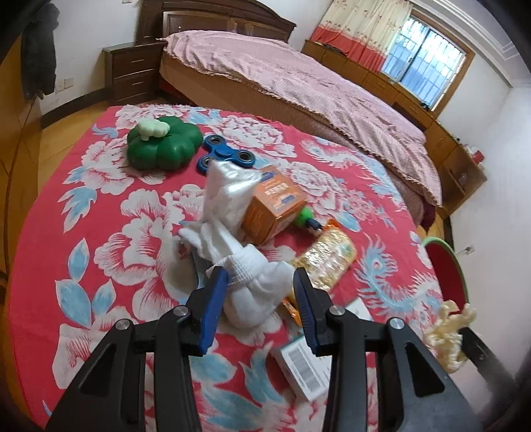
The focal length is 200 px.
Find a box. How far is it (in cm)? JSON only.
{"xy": [277, 201], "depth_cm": 15.8}
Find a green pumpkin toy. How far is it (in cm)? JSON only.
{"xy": [165, 143], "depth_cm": 18.7}
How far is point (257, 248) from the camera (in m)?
0.181
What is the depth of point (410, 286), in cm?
21.0
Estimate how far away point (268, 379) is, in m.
0.117
